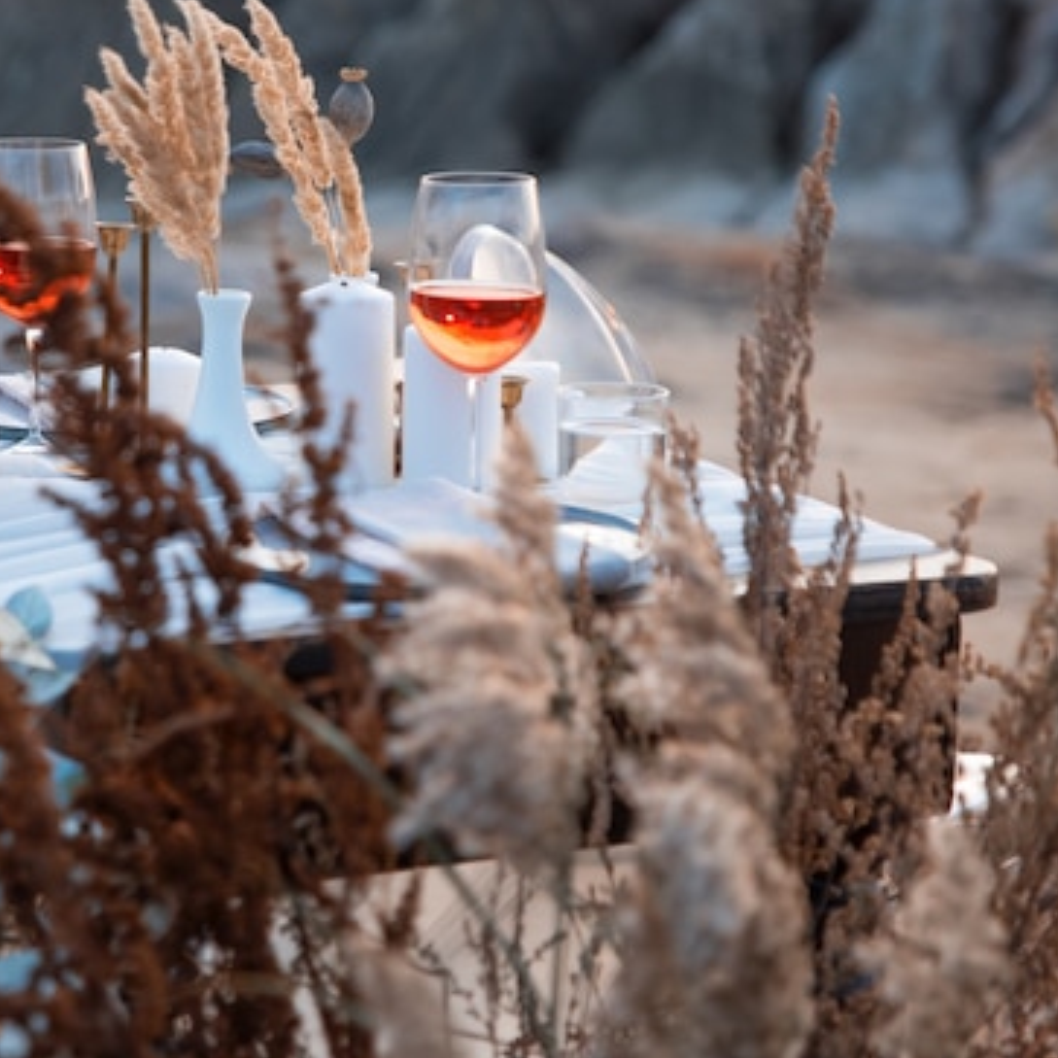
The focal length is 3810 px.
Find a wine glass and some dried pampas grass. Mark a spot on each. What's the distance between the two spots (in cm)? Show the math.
Wine glass: at (476, 275), depth ≈ 263.9 cm
Dried pampas grass: at (170, 129), depth ≈ 249.9 cm
Gap in the image plane ≈ 22.8 cm
Depth gap = 263.9 − 249.9 = 14.0 cm
Total distance = √(gap in the image plane² + depth gap²) = √(22.8² + 14.0²) = 26.8 cm
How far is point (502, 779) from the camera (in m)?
1.478
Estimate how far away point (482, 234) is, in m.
2.655
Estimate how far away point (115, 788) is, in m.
1.739
